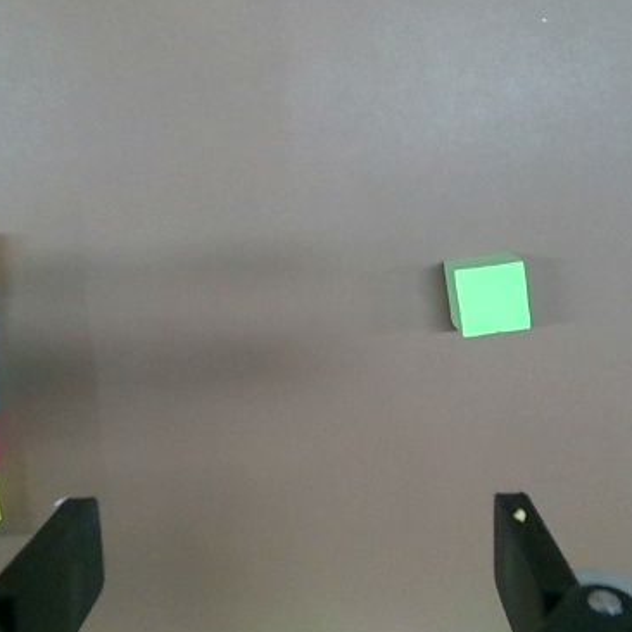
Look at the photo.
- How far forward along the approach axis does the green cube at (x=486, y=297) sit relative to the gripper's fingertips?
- Something like 401 mm.
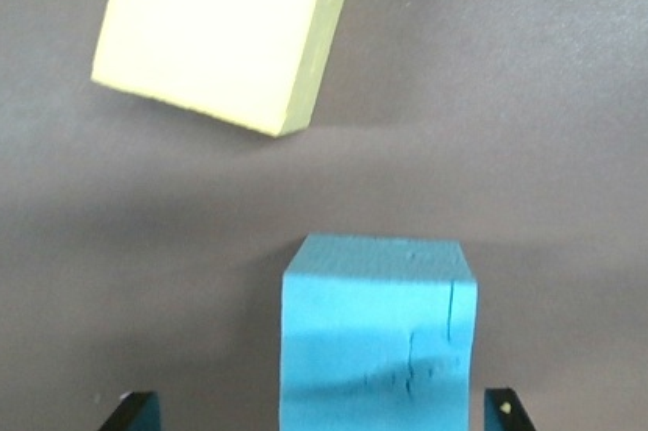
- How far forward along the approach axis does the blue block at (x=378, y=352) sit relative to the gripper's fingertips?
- Something like 20 mm.
